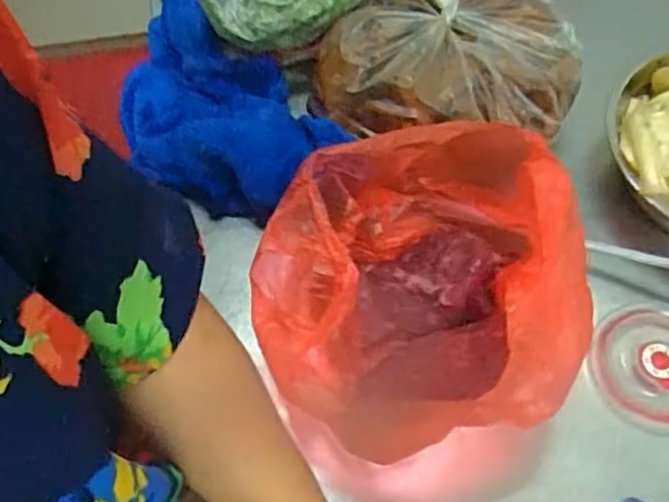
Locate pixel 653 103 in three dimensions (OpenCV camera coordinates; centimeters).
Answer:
(27.6, -12.7, 58.8)

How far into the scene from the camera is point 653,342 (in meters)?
0.531

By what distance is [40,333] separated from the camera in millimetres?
247

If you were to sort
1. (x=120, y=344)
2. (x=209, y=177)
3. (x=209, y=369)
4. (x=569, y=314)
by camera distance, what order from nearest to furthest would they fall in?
(x=120, y=344) < (x=209, y=369) < (x=569, y=314) < (x=209, y=177)

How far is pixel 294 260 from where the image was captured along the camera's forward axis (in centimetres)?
51.7

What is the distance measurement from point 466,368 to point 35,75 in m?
0.359

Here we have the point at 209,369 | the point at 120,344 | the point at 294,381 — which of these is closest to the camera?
the point at 120,344

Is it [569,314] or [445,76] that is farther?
[445,76]

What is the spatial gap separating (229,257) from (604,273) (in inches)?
12.61

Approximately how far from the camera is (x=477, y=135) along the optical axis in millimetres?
504

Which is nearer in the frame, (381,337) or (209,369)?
(209,369)

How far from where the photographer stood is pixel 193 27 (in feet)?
2.241

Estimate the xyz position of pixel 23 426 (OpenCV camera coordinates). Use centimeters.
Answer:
(-9.9, 5.6, 22.2)

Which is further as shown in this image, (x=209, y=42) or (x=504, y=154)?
(x=209, y=42)

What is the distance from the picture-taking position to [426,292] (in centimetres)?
53.1

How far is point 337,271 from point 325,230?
3.2 cm

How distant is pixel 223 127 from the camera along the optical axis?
1.920ft

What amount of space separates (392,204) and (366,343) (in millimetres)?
128

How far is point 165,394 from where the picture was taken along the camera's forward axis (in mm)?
345

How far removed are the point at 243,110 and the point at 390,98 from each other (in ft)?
0.432

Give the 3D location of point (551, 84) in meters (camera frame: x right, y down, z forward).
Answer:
(0.179, -0.138, 0.565)

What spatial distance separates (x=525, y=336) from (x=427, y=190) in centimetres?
21.4

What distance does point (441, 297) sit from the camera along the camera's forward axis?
0.524 meters
